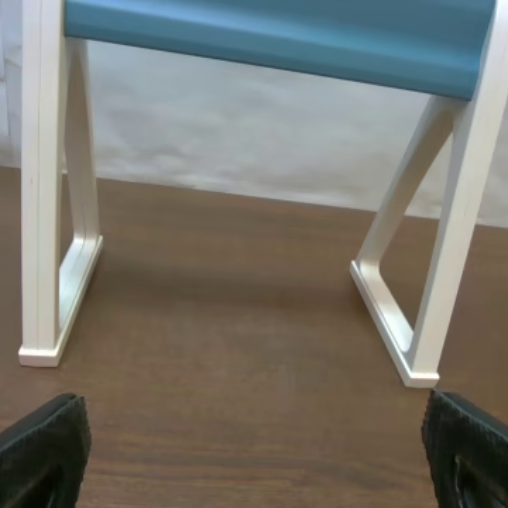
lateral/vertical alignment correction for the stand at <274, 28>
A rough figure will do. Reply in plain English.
The end effector points straight at the stand at <274, 28> after shifting 1 centimetre right and 6 centimetres up.

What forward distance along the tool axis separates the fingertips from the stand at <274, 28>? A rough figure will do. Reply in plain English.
In the pointing direction, the distance still to close between the jaws and the stand at <274, 28> is 24 centimetres.

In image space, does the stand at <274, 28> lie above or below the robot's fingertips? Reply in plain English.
In the 2D image, the stand at <274, 28> is above the robot's fingertips.

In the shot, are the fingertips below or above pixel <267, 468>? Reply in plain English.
The fingertips appear above pixel <267, 468> in the shot.

